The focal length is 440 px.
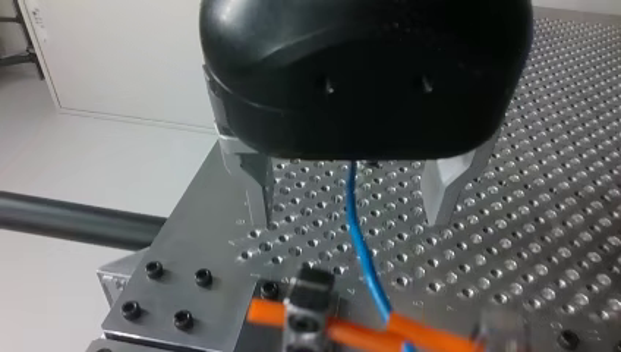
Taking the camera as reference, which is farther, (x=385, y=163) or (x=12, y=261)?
(x=12, y=261)

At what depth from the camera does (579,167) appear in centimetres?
38.9

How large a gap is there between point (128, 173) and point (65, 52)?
0.48 m

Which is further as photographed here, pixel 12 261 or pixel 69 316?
pixel 12 261

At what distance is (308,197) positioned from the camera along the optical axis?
13.47 inches

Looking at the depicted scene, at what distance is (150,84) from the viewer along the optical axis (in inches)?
59.71

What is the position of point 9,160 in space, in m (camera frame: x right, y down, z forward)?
(-0.984, -0.094, 1.434)

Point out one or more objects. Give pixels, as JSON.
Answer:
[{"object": "blue cable", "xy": [362, 250]}]

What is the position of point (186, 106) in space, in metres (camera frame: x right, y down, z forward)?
(-0.447, -0.290, 1.549)

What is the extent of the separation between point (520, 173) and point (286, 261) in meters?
0.22

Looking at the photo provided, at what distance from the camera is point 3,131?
61.30 inches

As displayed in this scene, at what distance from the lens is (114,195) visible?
52.67 inches

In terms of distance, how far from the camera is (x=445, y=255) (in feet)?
0.99

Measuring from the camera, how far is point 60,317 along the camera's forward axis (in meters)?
1.04

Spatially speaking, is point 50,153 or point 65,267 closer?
point 65,267

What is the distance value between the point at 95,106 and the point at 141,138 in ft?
0.76

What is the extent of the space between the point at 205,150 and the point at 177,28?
39.7 cm

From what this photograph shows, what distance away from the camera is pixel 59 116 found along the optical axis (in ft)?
5.38
